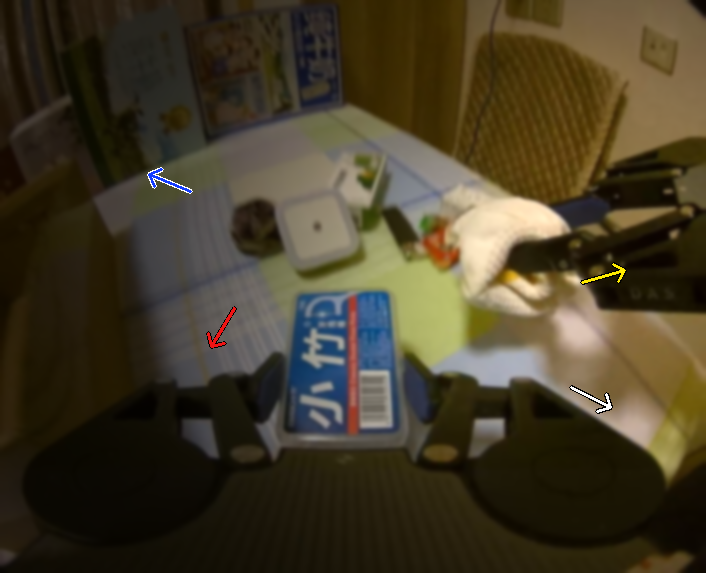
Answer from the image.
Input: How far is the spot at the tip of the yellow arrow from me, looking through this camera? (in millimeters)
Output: 88 mm
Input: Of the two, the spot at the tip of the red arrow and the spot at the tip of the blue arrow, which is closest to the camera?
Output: the spot at the tip of the red arrow
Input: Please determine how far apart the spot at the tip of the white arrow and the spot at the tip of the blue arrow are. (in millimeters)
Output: 666 mm
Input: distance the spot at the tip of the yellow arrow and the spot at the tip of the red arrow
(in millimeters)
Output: 267 mm
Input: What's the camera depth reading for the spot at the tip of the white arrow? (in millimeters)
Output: 177 mm
